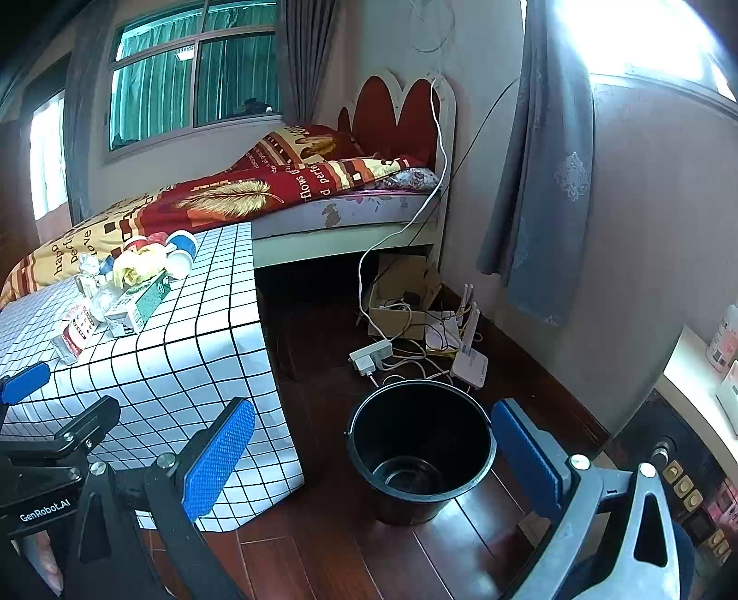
Question: closer one? the spot at pixel (x=211, y=100) / the spot at pixel (x=542, y=176)
Answer: spot at pixel (x=542, y=176)

Question: How big is the depth gap between the spot at pixel (x=217, y=218) and the spot at pixel (x=186, y=241) in inches?
Answer: 10.1

Question: Give me the range from the camera to the spot at pixel (x=425, y=187). Report lengths in inches.
Answer: 36.5

Question: Has the spot at pixel (x=200, y=321) got more than 19 inches of space between it and the camera?
Answer: no

Question: From this vantage point, how far off is the spot at pixel (x=295, y=379) in inches?
Answer: 32.1

